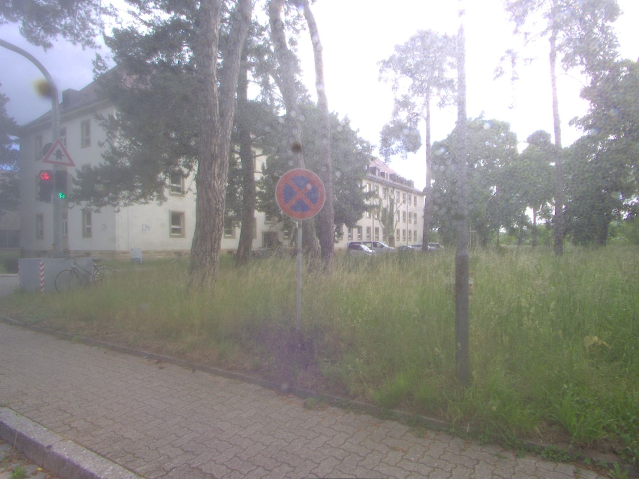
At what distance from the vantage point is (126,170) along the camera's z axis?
16.7 m

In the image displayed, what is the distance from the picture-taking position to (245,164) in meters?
16.6

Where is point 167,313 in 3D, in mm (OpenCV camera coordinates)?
(-2316, 1099, 6136)

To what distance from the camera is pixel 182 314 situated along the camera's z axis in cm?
575

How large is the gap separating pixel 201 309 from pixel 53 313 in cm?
353

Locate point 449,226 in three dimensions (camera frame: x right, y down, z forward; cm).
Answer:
(1758, -164, 5186)

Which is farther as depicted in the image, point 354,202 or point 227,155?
point 354,202

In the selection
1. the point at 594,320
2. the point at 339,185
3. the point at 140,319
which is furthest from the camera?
the point at 339,185

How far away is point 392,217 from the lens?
7140 cm

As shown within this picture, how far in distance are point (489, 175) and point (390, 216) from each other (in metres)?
27.4

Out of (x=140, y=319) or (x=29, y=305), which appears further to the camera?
(x=29, y=305)

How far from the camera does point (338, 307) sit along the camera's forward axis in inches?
211

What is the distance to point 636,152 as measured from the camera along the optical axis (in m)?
39.4

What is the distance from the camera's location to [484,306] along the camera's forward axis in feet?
13.2

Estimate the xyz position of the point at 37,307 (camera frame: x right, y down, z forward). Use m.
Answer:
(-5.87, 1.36, 8.54)

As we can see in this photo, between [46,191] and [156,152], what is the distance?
113ft

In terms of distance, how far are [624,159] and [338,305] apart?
150ft

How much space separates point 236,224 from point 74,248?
26510 mm

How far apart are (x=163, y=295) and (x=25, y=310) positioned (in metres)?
3.66

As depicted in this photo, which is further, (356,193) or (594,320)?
(356,193)

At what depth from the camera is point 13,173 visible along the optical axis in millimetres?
40669

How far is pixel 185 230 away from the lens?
1397 inches

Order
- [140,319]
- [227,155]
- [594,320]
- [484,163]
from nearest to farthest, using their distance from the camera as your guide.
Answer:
[594,320] → [140,319] → [227,155] → [484,163]
